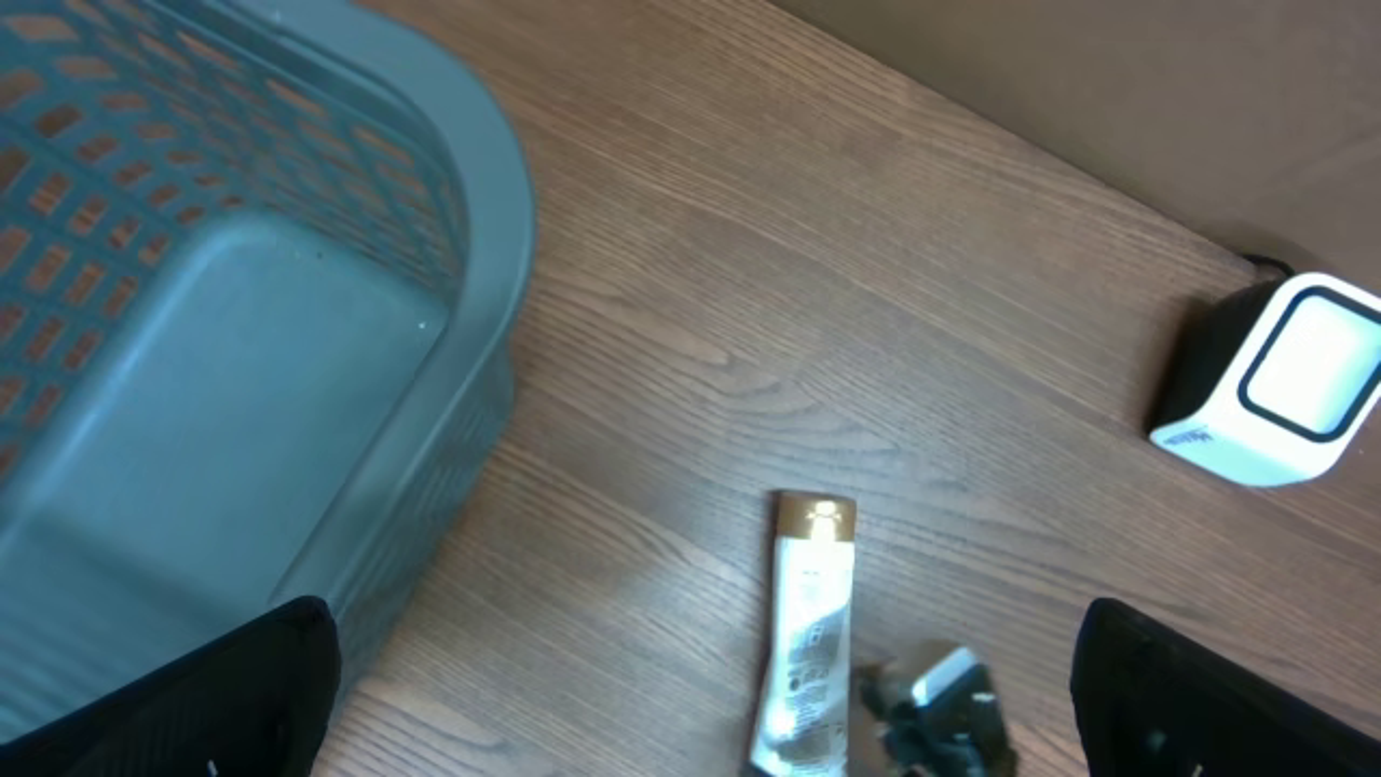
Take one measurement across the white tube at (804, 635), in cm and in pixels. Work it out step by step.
Physical size ≈ 4.6 cm
Opposite edges: (774, 633), (849, 640)
Apparent size = sqrt((849 - 774)^2 + (640 - 633)^2) = 75 px
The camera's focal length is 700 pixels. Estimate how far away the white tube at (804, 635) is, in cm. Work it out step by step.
Depth = focal length * physical size / apparent size = 700 * 4.6 / 75 = 42.9 cm
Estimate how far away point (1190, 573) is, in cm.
47.7
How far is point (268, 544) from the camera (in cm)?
42.6
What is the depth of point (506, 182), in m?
0.198
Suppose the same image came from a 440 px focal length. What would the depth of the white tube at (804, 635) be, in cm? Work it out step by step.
Depth = focal length * physical size / apparent size = 440 * 4.6 / 75 = 27.0 cm
